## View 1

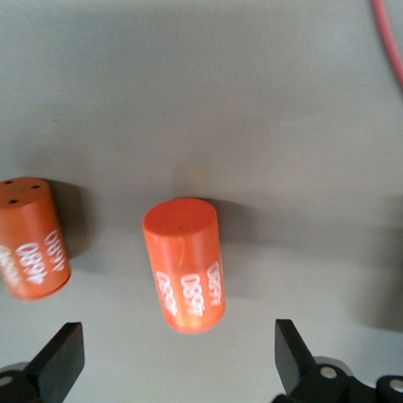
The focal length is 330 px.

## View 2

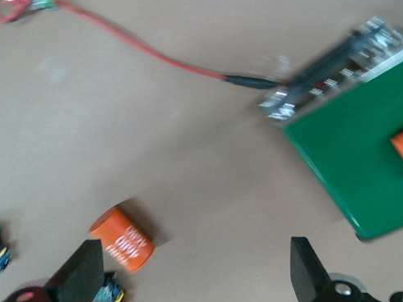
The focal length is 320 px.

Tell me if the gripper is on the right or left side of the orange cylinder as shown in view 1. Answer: right
